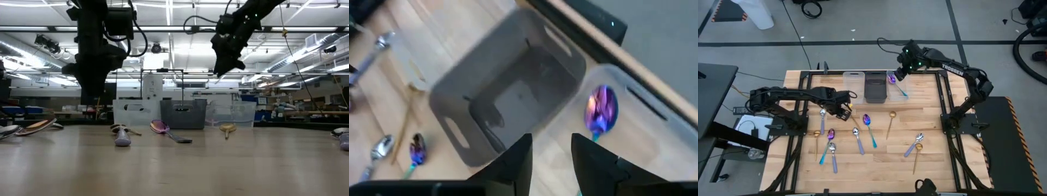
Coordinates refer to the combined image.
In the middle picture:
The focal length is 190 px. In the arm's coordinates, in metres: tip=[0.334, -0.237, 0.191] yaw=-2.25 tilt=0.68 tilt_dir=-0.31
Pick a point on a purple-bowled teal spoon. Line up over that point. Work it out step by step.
Purple-bowled teal spoon: pixel (601, 111)
Where the gripper would land: (579, 151)
Gap right in the picture ≈ 0.034 m
Gap up in the picture ≈ 0.049 m
Picture right, in the arm's axes = (cos(yaw), sin(yaw)) = (cos(-2.25), sin(-2.25)) = (-0.628, -0.778)
Picture up, in the arm's axes = (-sin(yaw), cos(yaw)) = (0.778, -0.628)
Move = gap right × picture right + gap up × picture up = 0.034 × (-0.628, -0.778) + 0.049 × (0.778, -0.628) = (0.017, -0.057) m
New position = tip + move = (0.334, -0.237) + (0.017, -0.057) = (0.351, -0.294) m
Distance to move = √(0.017² + (-0.057)²) = 0.059 m
Lined up already (within 0.02 m)? 0.059 ≥ 0.02, so no
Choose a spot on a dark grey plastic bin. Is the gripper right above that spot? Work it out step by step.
Dark grey plastic bin: pixel (508, 101)
Where the gripper would land: (579, 151)
Gap right in the picture ≈ -0.113 m
Gap up in the picture ≈ 0.084 m
Picture right, in the arm's axes = (cos(yaw), sin(yaw)) = (cos(-2.25), sin(-2.25)) = (-0.628, -0.778)
Picture up, in the arm's axes = (-sin(yaw), cos(yaw)) = (0.778, -0.628)
Move = gap right × picture right + gap up × picture up = -0.113 × (-0.628, -0.778) + 0.084 × (0.778, -0.628) = (0.136, 0.035) m
New position = tip + move = (0.334, -0.237) + (0.136, 0.035) = (0.470, -0.202) m
Distance to move = √(0.136² + 0.035²) = 0.140 m
Lined up (within 0.02 m)? 0.140 ≥ 0.02, so no
